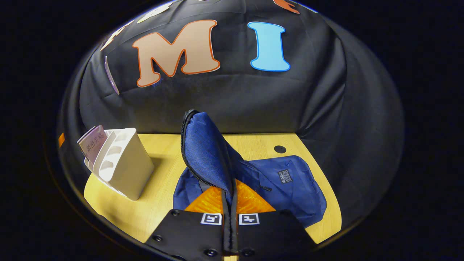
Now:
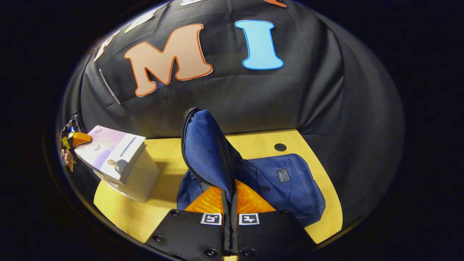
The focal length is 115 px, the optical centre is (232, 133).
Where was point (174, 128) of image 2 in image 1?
[172, 124]
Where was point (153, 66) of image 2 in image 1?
[160, 57]
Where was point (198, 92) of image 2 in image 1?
[202, 88]
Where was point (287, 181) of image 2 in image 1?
[288, 182]
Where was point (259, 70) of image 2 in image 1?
[266, 71]
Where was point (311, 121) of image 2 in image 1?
[310, 125]
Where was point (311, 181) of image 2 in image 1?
[313, 182]
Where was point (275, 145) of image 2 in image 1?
[275, 147]
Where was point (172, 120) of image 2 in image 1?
[171, 116]
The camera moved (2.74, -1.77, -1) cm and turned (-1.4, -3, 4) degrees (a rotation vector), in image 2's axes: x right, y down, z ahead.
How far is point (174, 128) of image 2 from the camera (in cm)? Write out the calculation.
Same point in image 1: (172, 124)
Lens distortion: too large to triangulate
Depth ≈ 57.7 cm
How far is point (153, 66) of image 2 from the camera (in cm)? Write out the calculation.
Same point in image 1: (160, 57)
Lens distortion: too large to triangulate
Depth ≈ 31.5 cm
